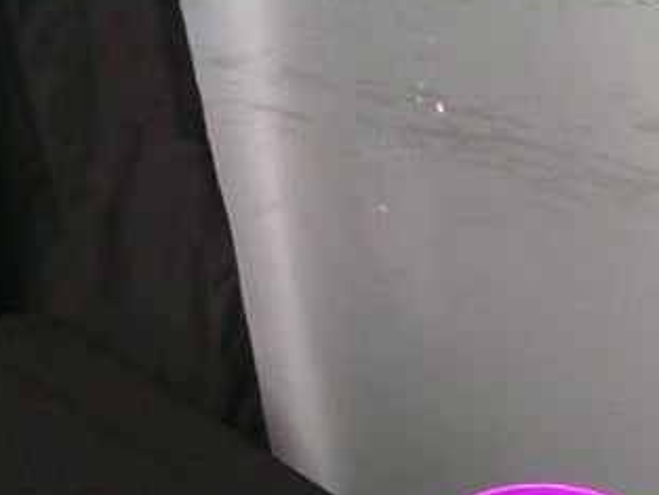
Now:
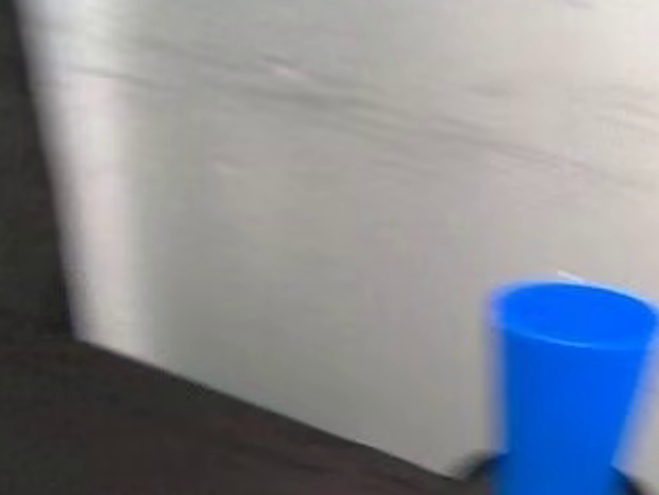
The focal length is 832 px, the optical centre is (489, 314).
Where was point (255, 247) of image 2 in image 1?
[414, 289]
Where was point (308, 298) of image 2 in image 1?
[467, 345]
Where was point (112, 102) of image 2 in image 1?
[276, 137]
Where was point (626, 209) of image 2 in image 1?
out of view
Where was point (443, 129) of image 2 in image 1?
[604, 171]
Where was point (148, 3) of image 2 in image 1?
[303, 36]
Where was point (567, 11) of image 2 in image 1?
out of view
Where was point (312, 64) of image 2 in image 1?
[463, 97]
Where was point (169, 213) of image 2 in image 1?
[332, 250]
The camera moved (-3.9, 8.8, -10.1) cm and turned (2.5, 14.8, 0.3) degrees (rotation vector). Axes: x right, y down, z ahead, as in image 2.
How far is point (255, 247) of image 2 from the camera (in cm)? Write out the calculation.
In image 1: (414, 289)
Lens distortion: small
Corrected for the turn = (414, 289) rotated by (-2.5, -14.8, -0.3) degrees = (187, 326)
Parallax in y = 326 - 247 = 79 px
Pixels from centre = 326 - 314 = 12 px
Depth = (focal length × move down - pixels from centre × move ahead) / parallax = (832 × 8.8 - 12 × (-10.1)) / 79 = (7321.6 - (-121.2)) / 79 = 7442.8 / 79 = 94.2 cm
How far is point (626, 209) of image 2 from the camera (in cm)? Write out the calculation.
In image 1: out of view, so can't triangulate
Depth ≈ 72.1 cm
